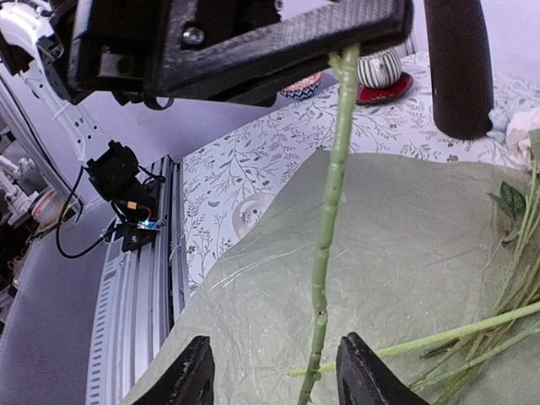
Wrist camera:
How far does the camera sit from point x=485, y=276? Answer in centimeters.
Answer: ~20.2 centimeters
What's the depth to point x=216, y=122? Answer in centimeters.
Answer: ~67.5 centimeters
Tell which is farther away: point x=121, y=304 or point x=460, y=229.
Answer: point x=121, y=304
